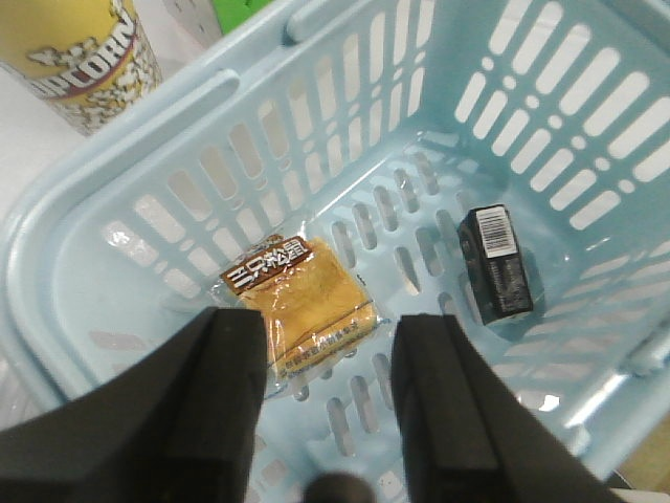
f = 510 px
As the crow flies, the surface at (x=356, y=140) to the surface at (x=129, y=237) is 17.6 centimetres.
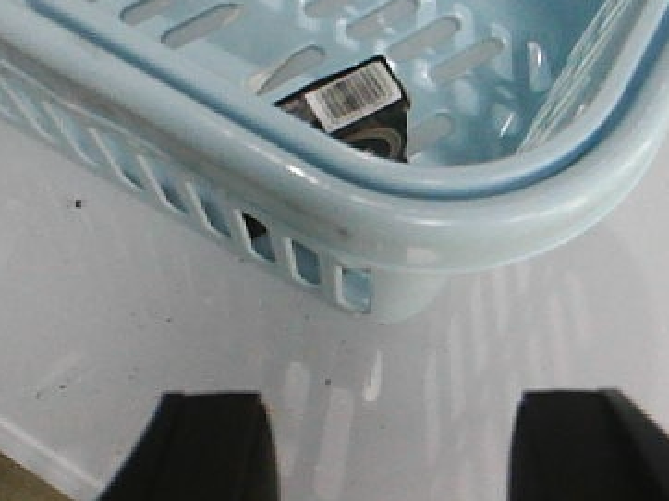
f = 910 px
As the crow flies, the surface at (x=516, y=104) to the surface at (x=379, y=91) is 9.0 centimetres.
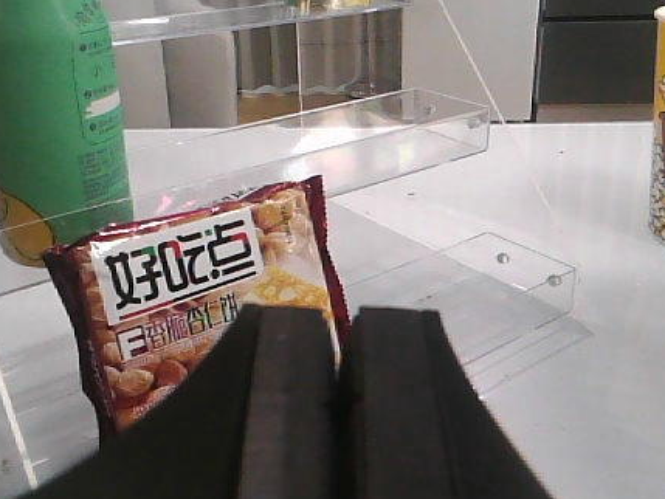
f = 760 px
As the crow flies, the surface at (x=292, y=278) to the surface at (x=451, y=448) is 30.5 centimetres.
